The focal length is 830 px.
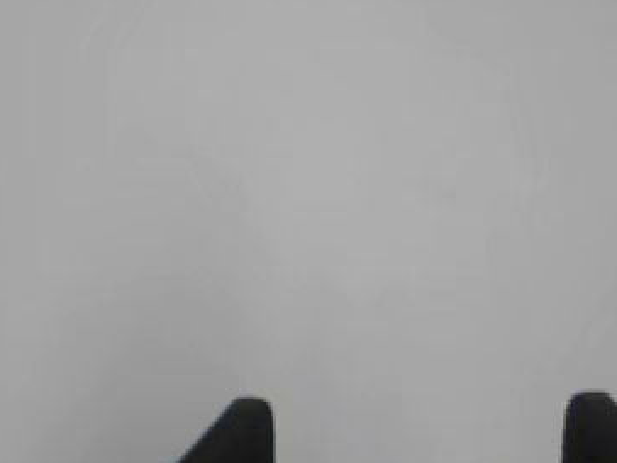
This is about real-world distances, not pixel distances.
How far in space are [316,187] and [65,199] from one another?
140 mm

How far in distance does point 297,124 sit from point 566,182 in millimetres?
173

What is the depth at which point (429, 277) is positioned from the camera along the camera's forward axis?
454 mm

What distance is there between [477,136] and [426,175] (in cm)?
5.1

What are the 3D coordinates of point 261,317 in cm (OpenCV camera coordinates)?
(-2.4, 4.4, 43.6)

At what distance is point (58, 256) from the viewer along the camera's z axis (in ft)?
1.505

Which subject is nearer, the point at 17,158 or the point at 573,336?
the point at 573,336

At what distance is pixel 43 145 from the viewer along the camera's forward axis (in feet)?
1.679

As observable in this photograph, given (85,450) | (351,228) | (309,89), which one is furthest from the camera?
(309,89)

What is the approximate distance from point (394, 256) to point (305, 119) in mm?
121

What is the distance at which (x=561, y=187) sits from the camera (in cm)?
49.9

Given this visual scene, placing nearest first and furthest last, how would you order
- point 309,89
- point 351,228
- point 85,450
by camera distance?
point 85,450
point 351,228
point 309,89

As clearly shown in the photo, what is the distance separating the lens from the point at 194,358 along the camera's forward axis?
1.379 feet

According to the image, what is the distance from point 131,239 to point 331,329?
12.2cm

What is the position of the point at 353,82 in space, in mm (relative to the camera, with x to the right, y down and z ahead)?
(30, -100, 559)

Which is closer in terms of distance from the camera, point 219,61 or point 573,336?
point 573,336

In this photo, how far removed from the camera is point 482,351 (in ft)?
1.389

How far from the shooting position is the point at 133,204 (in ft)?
1.587

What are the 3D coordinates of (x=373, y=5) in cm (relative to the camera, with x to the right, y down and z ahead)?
(4.8, -16.8, 61.6)

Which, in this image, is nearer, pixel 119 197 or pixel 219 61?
pixel 119 197

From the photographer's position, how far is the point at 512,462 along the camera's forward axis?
385mm

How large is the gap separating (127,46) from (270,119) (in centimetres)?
11.7

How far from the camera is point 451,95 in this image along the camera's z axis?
0.552 m
